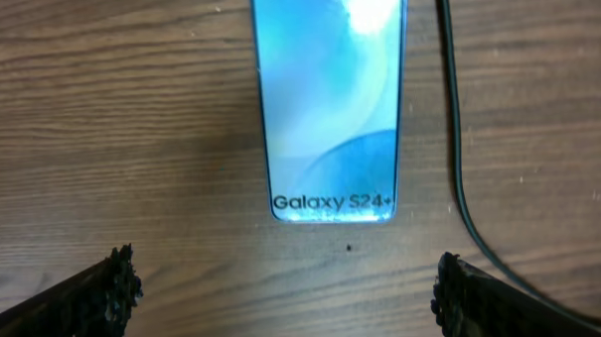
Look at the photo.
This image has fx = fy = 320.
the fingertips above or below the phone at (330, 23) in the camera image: below
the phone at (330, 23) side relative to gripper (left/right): right
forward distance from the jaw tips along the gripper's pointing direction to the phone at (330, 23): 10.1 centimeters
